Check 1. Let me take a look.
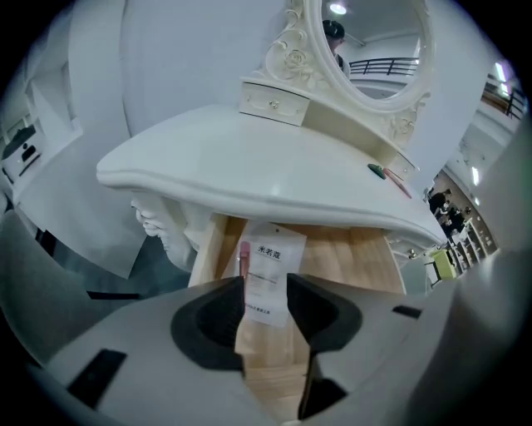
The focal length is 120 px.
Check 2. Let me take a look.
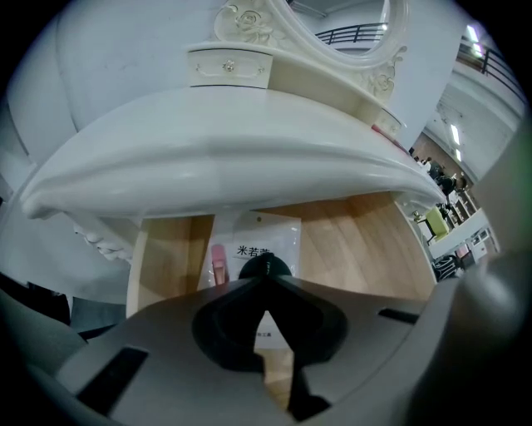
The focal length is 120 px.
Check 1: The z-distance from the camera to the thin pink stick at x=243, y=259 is 19.0 cm.
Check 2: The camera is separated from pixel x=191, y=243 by 13.9 cm.
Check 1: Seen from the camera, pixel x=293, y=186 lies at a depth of 11.0 cm.
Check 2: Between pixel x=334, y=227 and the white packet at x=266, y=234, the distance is 12.2 cm.
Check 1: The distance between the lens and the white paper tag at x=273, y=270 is 18.9 cm.
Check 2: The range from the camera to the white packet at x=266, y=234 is 15.5 cm.
